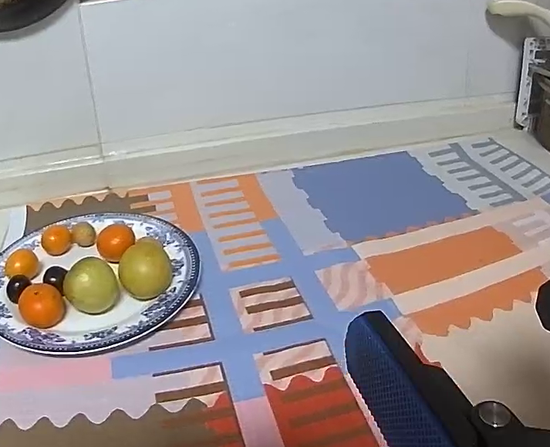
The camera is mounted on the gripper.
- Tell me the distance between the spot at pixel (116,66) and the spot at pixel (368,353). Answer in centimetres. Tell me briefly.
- Best guess: 52.0cm.
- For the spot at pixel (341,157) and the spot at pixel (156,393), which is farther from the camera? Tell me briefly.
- Farther: the spot at pixel (341,157)
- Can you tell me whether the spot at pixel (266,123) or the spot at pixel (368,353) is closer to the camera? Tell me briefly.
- The spot at pixel (368,353) is the nearer one.
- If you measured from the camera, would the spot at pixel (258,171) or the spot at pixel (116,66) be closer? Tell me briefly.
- the spot at pixel (116,66)
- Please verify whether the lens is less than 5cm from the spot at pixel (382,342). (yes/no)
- No.
